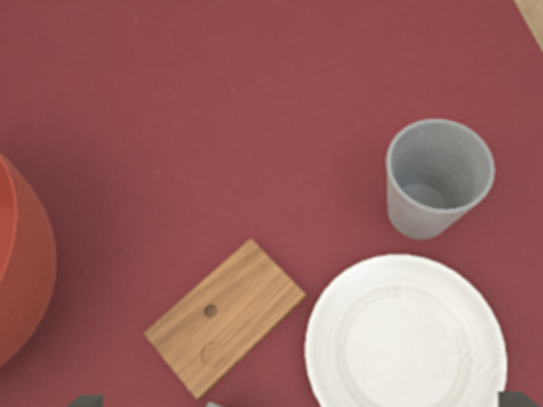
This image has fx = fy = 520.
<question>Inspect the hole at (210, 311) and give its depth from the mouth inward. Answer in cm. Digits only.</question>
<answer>0.9</answer>
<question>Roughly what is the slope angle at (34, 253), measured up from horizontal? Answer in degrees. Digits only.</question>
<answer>86</answer>
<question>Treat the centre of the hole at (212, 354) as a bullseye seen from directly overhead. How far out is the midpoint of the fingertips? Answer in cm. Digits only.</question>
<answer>10.5</answer>
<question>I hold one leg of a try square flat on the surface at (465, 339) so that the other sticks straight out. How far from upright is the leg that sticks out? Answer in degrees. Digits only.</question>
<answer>27</answer>
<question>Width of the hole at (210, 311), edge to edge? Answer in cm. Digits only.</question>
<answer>1.3</answer>
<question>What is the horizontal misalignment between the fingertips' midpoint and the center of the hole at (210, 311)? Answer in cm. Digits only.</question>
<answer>13.3</answer>
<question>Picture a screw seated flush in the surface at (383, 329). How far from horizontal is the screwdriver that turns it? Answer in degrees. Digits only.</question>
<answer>90</answer>
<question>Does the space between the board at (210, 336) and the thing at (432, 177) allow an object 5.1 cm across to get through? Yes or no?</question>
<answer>yes</answer>
